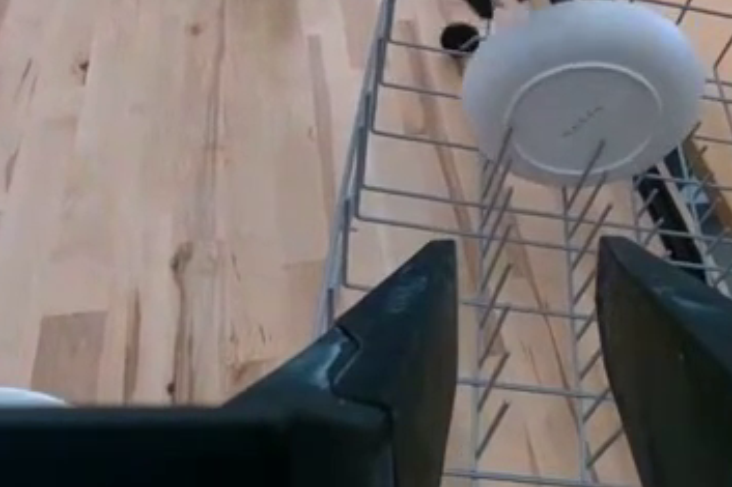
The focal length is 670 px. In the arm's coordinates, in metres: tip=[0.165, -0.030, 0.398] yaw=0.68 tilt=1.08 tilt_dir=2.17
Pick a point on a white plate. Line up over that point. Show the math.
White plate: pixel (583, 92)
Where the gripper would land: below the picture
Gap right in the picture: about 0.118 m
Gap up in the picture: about 0.321 m
Picture right, in the arm's axes = (cos(yaw), sin(yaw)) = (cos(0.68), sin(0.68)) = (0.778, 0.629)
Picture up, in the arm's axes = (-sin(yaw), cos(yaw)) = (-0.629, 0.778)
Move = gap right * picture right + gap up * picture up = 0.118 * (0.778, 0.629) + 0.321 * (-0.629, 0.778) = (-0.110, 0.324) m
New position = tip + move = (0.165, -0.030) + (-0.110, 0.324) = (0.055, 0.294) m
Length of the move = sqrt((-0.110)^2 + 0.324^2) = 0.342 m
Already lined up (within 0.02 m)? 0.342 >= 0.02, so no
